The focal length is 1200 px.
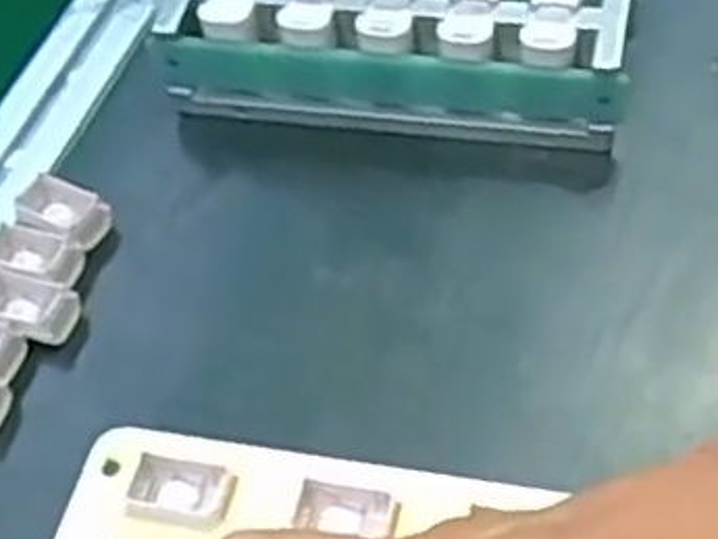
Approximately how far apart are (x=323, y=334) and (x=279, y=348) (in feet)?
0.056

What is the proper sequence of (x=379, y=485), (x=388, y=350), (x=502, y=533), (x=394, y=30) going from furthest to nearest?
(x=394, y=30)
(x=388, y=350)
(x=379, y=485)
(x=502, y=533)

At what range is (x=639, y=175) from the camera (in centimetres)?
48.6

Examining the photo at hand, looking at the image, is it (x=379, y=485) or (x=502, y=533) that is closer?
(x=502, y=533)

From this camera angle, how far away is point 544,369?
0.437m

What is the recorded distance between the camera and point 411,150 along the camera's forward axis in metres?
0.513

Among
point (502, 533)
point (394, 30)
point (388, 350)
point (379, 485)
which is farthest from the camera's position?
point (394, 30)

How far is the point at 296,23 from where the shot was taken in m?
0.503

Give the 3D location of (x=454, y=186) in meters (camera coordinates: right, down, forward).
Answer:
(0.039, -0.034, 0.488)

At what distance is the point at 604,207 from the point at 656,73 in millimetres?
69

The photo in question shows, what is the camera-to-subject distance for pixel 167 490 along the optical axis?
15.80 inches

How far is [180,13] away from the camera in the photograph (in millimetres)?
504

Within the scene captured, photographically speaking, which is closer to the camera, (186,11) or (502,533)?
(502,533)

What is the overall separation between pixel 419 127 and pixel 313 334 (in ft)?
0.357

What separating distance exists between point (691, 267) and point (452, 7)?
0.142m

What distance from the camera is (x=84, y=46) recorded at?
56.6 centimetres

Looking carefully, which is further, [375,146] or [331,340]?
[375,146]

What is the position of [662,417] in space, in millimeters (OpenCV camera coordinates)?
(109, 53, 420)

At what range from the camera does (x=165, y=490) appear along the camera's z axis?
0.402 metres

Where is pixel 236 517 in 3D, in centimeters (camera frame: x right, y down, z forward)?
(-3.9, 7.9, 38.5)

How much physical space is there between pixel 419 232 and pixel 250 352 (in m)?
0.082

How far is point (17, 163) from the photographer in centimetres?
52.7

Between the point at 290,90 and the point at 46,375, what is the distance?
0.152m
